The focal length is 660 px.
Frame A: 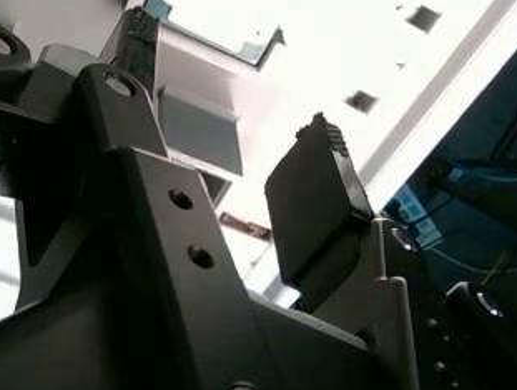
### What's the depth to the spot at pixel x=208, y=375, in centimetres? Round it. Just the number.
7

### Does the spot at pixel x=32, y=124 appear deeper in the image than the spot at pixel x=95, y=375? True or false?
true

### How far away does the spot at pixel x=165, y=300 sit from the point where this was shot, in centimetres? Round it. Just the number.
7

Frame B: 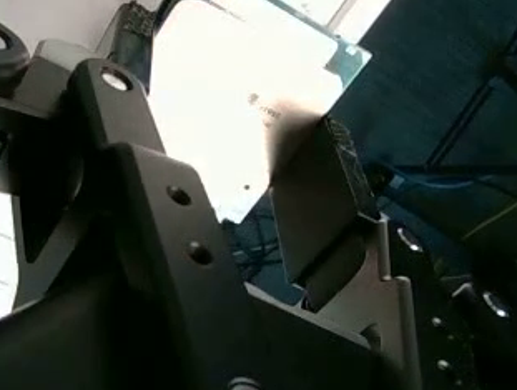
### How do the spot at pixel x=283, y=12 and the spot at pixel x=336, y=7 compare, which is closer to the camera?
spot at pixel x=283, y=12

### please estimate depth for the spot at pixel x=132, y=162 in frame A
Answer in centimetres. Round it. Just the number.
9

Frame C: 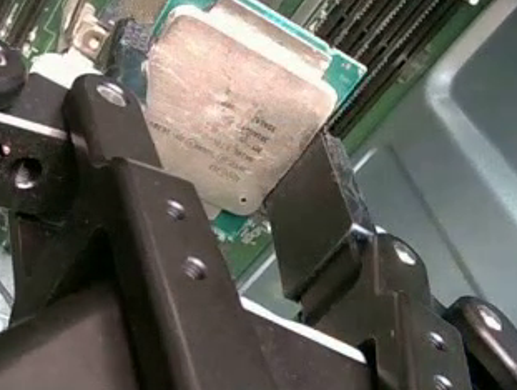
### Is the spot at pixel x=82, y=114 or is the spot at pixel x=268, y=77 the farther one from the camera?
spot at pixel x=268, y=77

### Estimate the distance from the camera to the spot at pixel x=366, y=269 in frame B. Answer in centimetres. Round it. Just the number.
12

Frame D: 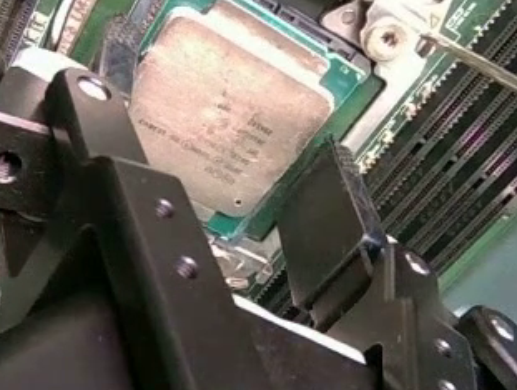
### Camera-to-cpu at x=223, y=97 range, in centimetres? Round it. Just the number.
14

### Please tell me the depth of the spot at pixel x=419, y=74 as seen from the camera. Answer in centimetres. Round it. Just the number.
16

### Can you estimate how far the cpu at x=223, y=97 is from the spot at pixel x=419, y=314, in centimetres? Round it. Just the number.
6

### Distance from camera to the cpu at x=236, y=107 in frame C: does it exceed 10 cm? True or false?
true

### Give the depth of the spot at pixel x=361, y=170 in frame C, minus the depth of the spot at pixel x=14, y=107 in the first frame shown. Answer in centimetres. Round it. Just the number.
18

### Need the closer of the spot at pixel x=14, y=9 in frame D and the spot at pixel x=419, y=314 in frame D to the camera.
spot at pixel x=419, y=314 in frame D

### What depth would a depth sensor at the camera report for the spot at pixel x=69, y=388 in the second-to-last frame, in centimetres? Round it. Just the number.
6

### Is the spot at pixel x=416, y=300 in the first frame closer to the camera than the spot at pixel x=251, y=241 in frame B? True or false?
true

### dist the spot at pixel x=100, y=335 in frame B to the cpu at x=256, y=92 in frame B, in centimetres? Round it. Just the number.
9

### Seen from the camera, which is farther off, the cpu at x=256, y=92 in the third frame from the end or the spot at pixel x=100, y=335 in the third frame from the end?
cpu at x=256, y=92 in the third frame from the end

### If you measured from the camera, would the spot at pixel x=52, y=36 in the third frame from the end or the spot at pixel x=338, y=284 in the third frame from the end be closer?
spot at pixel x=338, y=284 in the third frame from the end

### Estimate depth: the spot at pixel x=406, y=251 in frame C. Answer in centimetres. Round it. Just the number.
13

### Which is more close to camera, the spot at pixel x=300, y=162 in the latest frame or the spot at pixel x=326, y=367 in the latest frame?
spot at pixel x=326, y=367 in the latest frame

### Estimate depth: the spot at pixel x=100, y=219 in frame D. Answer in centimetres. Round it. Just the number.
9

